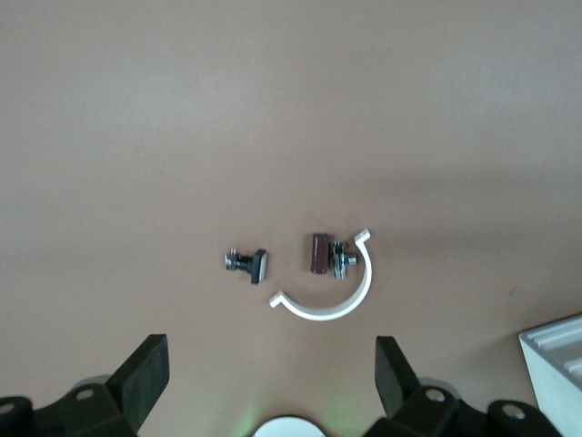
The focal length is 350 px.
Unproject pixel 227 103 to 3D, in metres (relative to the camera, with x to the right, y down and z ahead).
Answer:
(-0.099, -0.177, 0.525)

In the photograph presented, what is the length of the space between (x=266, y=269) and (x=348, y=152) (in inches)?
9.08

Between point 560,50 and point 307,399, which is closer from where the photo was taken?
point 560,50

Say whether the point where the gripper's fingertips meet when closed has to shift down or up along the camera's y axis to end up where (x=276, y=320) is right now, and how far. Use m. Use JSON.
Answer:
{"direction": "down", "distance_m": 0.106}

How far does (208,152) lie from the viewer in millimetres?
543

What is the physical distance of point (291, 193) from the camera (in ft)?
1.82

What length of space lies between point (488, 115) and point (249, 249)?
419mm

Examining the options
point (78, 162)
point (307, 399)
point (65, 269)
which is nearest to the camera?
point (78, 162)

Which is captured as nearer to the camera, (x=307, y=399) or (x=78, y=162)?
(x=78, y=162)

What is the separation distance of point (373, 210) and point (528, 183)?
0.24 m

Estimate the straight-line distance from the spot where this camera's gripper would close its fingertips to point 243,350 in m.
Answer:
0.50

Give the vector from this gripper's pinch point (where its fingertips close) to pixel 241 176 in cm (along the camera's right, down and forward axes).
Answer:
(-7.1, -13.4, 38.6)

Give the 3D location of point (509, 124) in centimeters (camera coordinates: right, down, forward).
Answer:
(32.1, -14.6, 52.0)

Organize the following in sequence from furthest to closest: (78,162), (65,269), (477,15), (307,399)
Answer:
(307,399) → (65,269) → (78,162) → (477,15)

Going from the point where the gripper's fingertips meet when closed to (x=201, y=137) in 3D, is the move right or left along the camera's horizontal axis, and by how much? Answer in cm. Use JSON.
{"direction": "left", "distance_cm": 13.1}

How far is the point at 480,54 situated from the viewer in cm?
49.8

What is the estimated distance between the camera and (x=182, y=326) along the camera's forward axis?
2.025 ft

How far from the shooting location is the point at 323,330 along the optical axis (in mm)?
612

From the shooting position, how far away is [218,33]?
0.50 metres

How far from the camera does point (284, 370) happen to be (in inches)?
24.92

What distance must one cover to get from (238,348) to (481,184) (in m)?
0.49

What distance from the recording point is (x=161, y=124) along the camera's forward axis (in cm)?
53.4

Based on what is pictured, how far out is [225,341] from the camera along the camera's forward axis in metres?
0.62

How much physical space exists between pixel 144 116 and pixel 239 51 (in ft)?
0.57

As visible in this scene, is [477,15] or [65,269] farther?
[65,269]

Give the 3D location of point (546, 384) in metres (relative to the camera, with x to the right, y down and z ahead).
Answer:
(0.398, 0.255, 0.550)

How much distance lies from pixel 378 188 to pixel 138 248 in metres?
0.40
